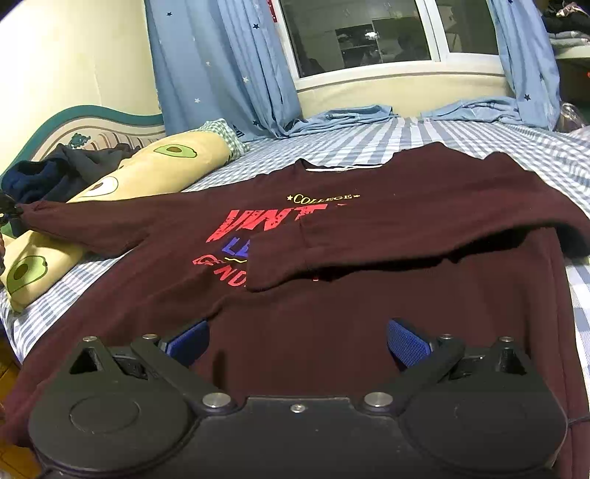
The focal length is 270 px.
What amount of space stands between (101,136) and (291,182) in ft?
4.318

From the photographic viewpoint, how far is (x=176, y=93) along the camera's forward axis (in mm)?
1430

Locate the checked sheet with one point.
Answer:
(443, 128)

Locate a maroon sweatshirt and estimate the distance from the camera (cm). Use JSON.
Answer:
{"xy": [369, 314], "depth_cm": 16.8}

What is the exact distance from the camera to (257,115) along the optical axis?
1323mm

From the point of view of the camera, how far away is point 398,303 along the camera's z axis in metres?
0.168

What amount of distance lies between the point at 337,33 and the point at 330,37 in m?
0.049

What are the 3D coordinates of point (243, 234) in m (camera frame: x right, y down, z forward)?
(-0.068, -0.024, 0.331)

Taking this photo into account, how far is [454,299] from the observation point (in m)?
0.153

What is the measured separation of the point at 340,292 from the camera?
194 mm

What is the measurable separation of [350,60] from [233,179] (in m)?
1.107

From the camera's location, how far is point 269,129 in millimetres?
1312

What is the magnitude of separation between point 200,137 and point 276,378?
955mm

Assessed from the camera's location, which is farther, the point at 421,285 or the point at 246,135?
the point at 246,135

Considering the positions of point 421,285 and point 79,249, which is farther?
point 79,249

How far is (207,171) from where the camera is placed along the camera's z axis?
2.830 feet

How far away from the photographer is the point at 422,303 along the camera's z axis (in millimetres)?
161

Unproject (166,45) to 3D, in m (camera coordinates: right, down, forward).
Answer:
(-0.848, -1.327, 1.218)
